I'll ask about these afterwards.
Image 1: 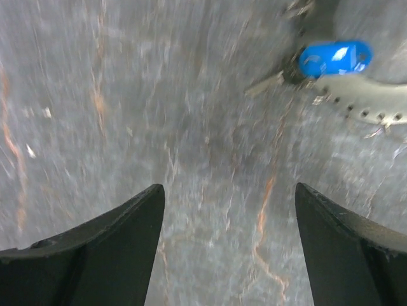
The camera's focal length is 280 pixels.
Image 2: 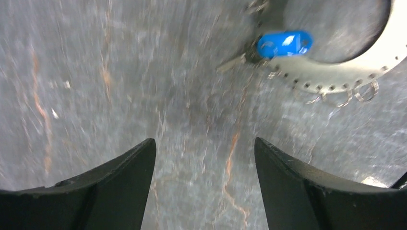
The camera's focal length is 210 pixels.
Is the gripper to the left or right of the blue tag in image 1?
left
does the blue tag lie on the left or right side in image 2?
right
